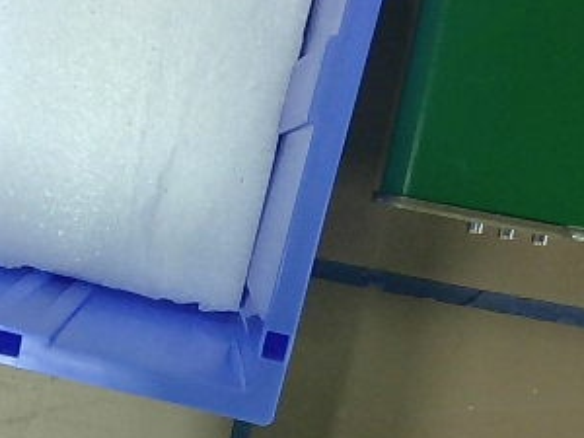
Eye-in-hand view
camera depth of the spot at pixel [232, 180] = 42.0 cm
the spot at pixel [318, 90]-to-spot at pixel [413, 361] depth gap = 15.2 cm
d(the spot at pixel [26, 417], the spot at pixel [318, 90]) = 24.6 cm
